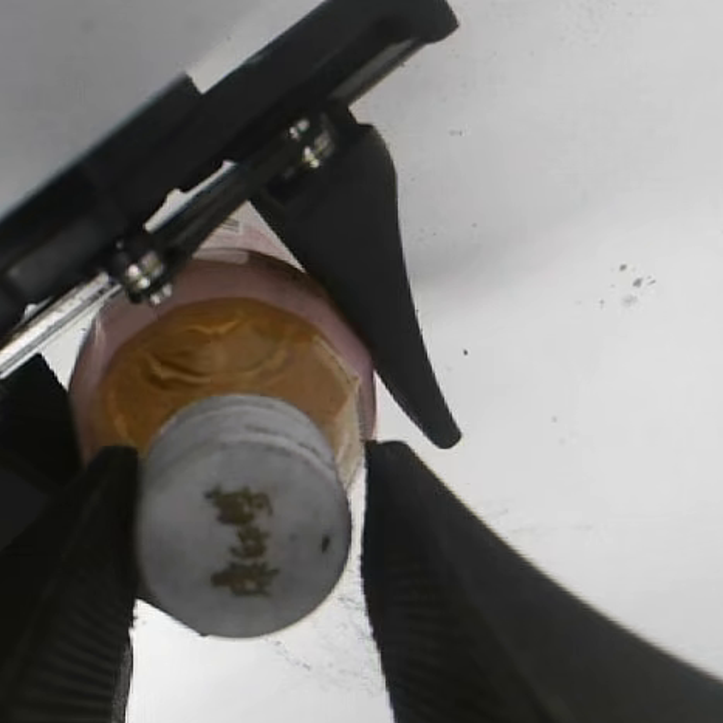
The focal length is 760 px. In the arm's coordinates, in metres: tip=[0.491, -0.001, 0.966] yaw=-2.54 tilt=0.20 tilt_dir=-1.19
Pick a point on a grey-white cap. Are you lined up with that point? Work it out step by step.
Grey-white cap: pixel (246, 534)
Spot straight below the gripper: (257, 502)
Offset right in the picture ~ -0.003 m
Offset up in the picture ~ 0.007 m (measured parallel to the ground, though from here the point appears below the landing spot)
Picture right, in the arm's axes = (cos(yaw), sin(yaw)) = (cos(-2.54), sin(-2.54)) = (-0.824, -0.566)
Picture up, in the arm's axes = (-sin(yaw), cos(yaw)) = (0.566, -0.824)
Move = offset right * picture right + offset up * picture up = -0.003 * (-0.824, -0.566) + 0.007 * (0.566, -0.824) = (0.006, -0.004) m
Target = tip + move = (0.491, -0.001) + (0.006, -0.004) = (0.497, -0.005) m
Distance to move = sqrt(0.006**2 + (-0.004)**2) = 0.007 m
Lined up (within 0.02 m)? 0.007 < 0.02, so yes
